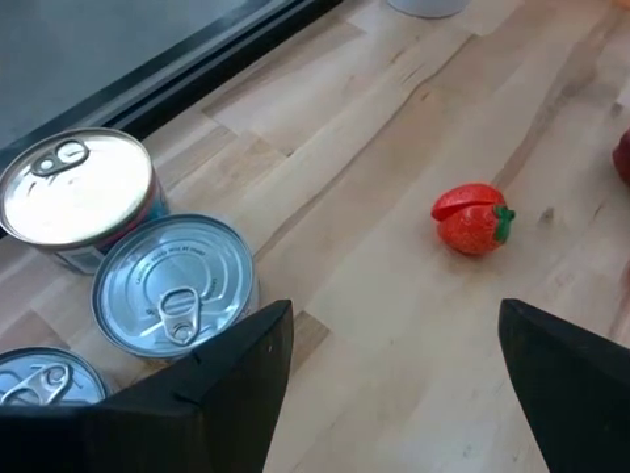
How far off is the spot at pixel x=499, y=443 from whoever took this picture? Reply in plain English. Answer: The spot at pixel x=499, y=443 sits about 9 inches away.
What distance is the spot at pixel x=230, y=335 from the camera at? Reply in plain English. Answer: Somewhere near 3 inches.
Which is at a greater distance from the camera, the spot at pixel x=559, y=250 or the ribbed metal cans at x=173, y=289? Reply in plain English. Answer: My answer is the spot at pixel x=559, y=250.
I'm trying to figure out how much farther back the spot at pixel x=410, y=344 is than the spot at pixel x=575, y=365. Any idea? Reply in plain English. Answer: 7 inches behind.
